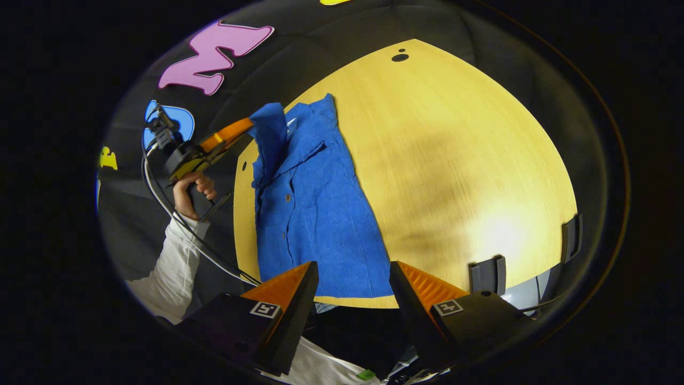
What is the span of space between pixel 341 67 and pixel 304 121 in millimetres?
293

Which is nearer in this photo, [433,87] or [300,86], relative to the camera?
[433,87]

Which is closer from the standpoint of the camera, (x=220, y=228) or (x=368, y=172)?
(x=368, y=172)

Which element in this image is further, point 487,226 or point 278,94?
point 278,94

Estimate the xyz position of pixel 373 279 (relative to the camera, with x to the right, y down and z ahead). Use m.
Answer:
(0.052, 0.164, 0.265)

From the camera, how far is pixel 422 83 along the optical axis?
0.868ft

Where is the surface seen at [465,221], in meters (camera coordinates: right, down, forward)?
(0.176, 0.040, 0.200)

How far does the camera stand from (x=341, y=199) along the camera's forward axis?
33.0 centimetres

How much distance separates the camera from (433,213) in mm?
234

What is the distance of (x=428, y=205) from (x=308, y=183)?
0.271m

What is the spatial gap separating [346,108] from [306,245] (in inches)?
15.53

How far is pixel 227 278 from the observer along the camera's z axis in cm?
92.3

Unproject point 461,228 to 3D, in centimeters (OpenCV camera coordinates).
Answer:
(17.1, 5.1, 20.2)

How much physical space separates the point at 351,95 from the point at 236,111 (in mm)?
481

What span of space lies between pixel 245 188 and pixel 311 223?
1.731 ft

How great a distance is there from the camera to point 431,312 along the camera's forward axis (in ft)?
0.197

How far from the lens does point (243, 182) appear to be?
0.744 metres

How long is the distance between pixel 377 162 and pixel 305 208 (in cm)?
18.9

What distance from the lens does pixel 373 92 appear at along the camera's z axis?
0.343m

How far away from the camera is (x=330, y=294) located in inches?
12.39

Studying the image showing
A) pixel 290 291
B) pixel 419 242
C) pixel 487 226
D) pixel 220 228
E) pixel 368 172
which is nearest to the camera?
pixel 290 291

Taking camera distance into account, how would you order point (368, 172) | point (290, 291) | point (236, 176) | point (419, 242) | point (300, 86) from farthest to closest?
point (236, 176) → point (300, 86) → point (368, 172) → point (419, 242) → point (290, 291)

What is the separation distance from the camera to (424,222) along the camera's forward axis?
0.785 feet
